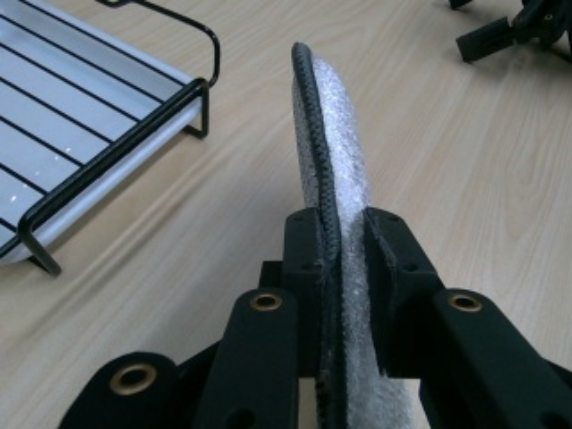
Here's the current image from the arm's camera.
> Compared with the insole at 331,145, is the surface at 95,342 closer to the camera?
no
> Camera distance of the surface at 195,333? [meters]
0.170 meters
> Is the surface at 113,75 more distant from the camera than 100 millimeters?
yes
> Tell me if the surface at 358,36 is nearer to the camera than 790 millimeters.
yes
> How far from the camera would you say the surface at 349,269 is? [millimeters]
94 millimeters
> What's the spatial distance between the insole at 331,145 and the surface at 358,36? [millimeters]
250 millimeters
